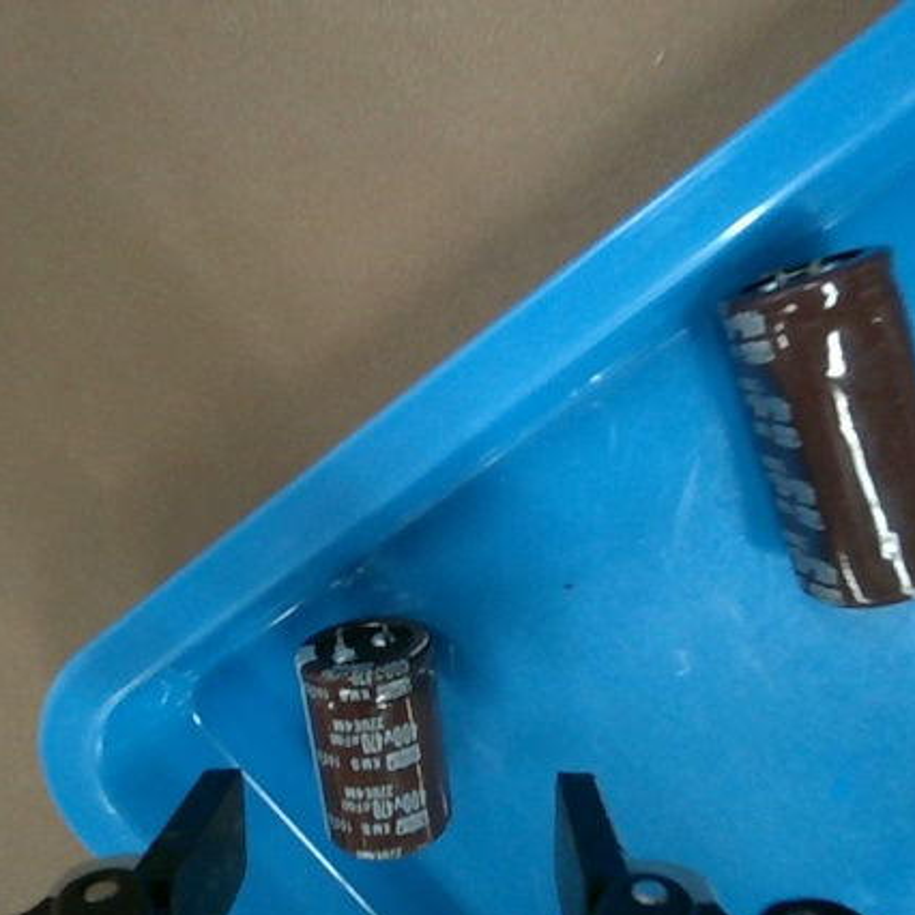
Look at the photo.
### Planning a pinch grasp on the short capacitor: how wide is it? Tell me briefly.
About 2.8 centimetres across.

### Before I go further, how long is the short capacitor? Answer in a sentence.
I'd say 5.2 centimetres.

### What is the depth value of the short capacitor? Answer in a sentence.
The depth is 17.3 centimetres.

